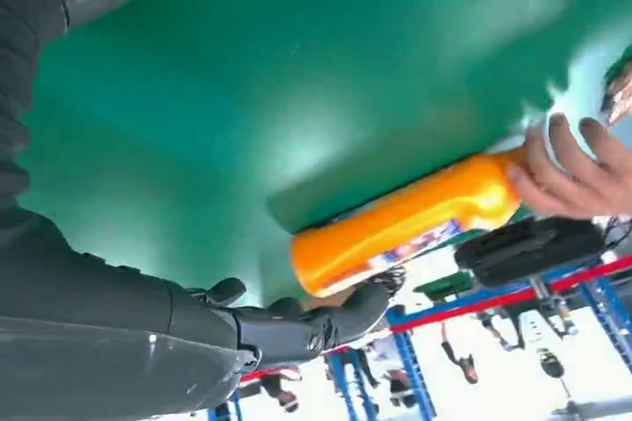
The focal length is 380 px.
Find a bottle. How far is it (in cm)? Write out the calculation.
Location: (463, 199)
Edges: (295, 268), (508, 182)
Span in the image = √((508 − 295)² + (268 − 182)²) = 230 px
Physical span ≈ 23.0 cm
Distance = focal length × physical span / span in the image = 380 × 23.0 / 230 = 38.0 cm
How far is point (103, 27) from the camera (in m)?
0.155
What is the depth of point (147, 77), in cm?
18.6
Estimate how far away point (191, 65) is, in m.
0.187
